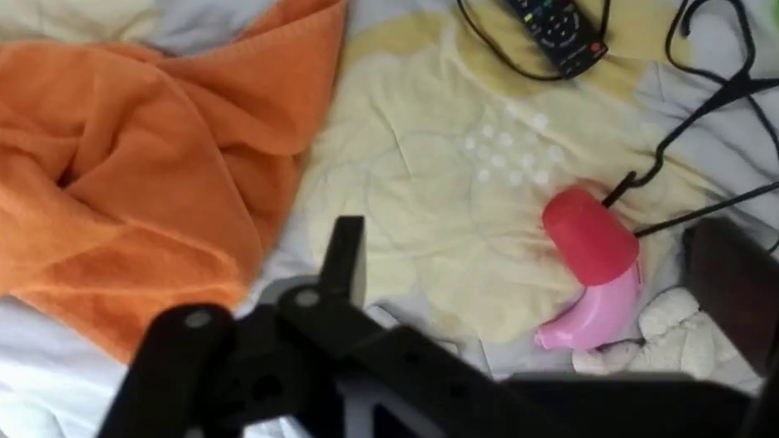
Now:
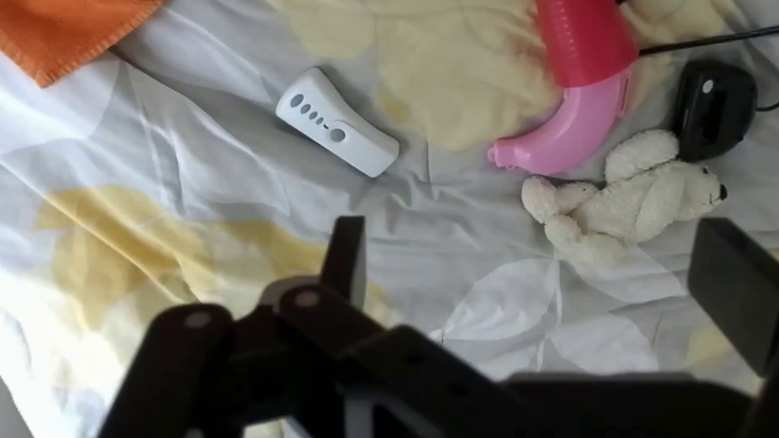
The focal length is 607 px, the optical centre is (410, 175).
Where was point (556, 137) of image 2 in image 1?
[589, 319]
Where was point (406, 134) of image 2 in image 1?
[461, 338]
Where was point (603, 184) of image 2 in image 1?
[641, 341]
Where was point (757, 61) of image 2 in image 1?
[744, 218]
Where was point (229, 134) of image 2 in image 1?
hidden
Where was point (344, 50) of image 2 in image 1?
[395, 288]
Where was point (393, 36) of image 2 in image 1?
[432, 268]
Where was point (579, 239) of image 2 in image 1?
hidden
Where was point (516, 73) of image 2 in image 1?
[542, 272]
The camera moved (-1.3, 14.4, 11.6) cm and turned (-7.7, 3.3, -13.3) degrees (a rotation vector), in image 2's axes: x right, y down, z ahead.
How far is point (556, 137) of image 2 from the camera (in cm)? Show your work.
In image 1: (589, 319)
Lens distortion: small
Corrected for the turn = (589, 319) rotated by (7.7, -3.3, 13.3) degrees = (521, 266)
Shift in y = 266 - 137 = 129 px
Pixels from centre = 266 - 175 = 91 px
Depth = (focal length * move down - pixels from centre * move ahead) / shift = (607 * 14.4 - 91 * 11.6) / 129 = (8740.8 - 1055.6) / 129 = 7685.2 / 129 = 59.6 cm
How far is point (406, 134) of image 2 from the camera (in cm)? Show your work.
In image 1: (461, 338)
Lens distortion: small
Corrected for the turn = (461, 338) rotated by (7.7, -3.3, 13.3) degrees = (397, 257)
Shift in y = 257 - 134 = 123 px
Pixels from centre = 257 - 175 = 82 px
Depth = (focal length * move down - pixels from centre * move ahead) / shift = (607 * 14.4 - 82 * 11.6) / 123 = (8740.8 - 951.2) / 123 = 7789.6 / 123 = 63.3 cm
